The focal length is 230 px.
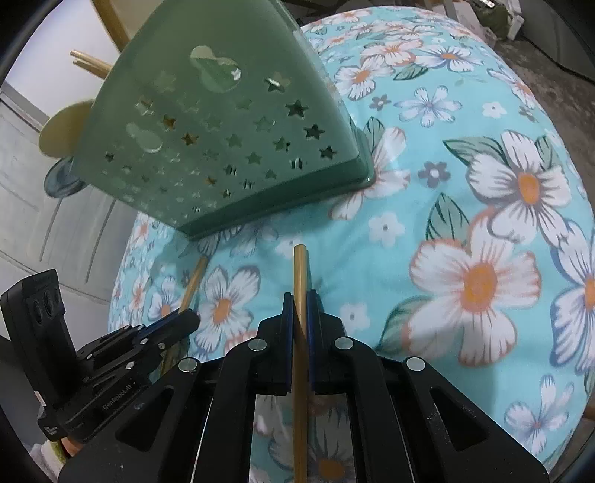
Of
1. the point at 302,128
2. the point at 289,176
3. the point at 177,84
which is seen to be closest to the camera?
the point at 177,84

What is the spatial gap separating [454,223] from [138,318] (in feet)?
1.009

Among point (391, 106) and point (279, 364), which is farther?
point (391, 106)

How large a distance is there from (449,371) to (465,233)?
0.062 metres

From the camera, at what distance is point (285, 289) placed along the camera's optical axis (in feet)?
0.413

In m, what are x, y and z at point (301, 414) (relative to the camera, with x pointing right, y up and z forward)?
(-0.001, -0.082, 0.088)

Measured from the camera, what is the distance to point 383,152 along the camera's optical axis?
5.07 inches

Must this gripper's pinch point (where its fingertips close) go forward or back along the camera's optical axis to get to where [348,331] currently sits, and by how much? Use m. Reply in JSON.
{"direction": "back", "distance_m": 0.029}

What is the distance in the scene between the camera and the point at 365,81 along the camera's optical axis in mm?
156

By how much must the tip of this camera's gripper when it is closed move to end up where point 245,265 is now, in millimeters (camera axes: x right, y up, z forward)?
(-40, 22, 20)

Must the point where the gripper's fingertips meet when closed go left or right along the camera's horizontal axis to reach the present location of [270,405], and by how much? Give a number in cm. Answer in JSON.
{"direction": "left", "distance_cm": 1.9}

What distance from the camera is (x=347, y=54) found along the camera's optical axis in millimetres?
191

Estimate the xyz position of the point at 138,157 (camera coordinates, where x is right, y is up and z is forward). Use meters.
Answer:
(-0.099, 0.052, 0.103)

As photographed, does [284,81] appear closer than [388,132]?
Yes

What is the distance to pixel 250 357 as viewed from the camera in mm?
71

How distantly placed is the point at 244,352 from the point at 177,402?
0.031 meters

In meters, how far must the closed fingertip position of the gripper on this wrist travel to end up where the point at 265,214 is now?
0.070

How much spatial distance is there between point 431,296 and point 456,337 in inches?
0.87

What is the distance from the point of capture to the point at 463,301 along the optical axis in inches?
3.02

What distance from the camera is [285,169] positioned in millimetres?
125

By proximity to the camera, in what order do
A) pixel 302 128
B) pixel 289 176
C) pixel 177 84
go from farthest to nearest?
pixel 289 176 > pixel 302 128 > pixel 177 84

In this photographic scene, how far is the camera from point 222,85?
73mm

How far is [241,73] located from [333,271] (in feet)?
0.333

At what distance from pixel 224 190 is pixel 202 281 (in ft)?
0.251

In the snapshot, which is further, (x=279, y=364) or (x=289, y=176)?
(x=289, y=176)

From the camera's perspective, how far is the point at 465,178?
9.3 centimetres

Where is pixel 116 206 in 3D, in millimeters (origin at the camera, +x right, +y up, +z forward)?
(-1291, 265, 1167)
